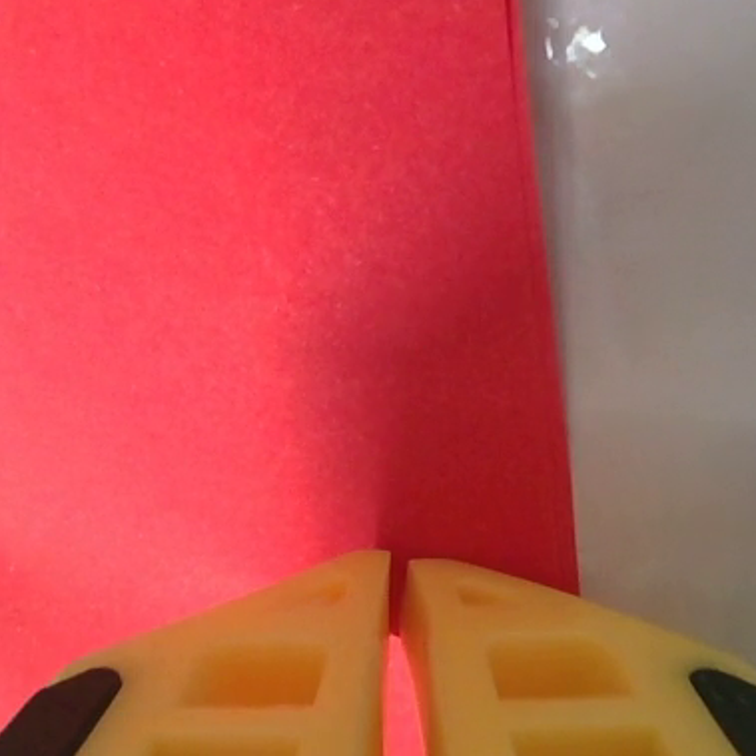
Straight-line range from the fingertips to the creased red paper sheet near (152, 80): 64 millimeters.
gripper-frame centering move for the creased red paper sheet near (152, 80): 27 millimeters to the left; 57 millimeters up.
